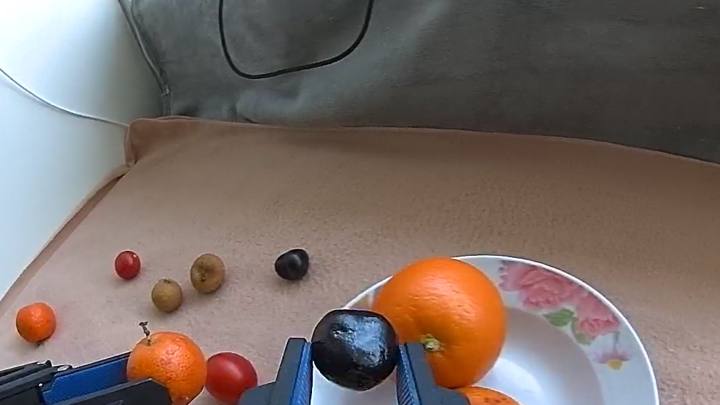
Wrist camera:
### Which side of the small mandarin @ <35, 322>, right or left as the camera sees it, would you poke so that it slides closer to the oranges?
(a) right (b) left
(b) left

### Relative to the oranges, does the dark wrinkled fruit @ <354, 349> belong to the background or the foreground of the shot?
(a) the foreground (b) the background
(a) the foreground

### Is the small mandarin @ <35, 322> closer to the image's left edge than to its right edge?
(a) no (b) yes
(b) yes

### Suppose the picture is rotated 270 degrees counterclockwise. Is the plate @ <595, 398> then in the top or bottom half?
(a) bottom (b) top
(a) bottom

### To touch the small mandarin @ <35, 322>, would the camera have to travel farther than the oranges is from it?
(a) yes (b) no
(a) yes

